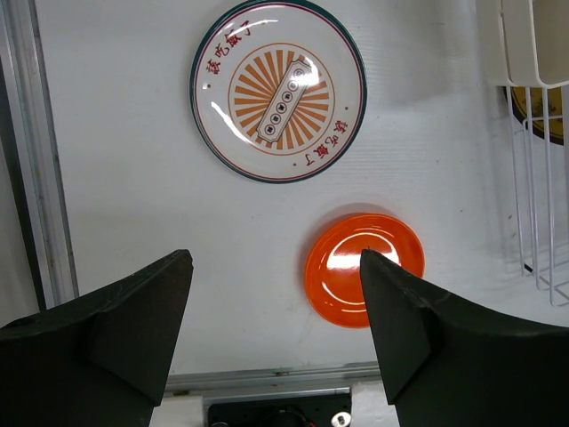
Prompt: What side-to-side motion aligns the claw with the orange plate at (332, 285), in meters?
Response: right: 0.063

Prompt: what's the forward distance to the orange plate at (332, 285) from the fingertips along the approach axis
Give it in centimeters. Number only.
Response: 12.4

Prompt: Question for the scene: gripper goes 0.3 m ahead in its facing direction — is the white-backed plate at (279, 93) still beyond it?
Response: nope

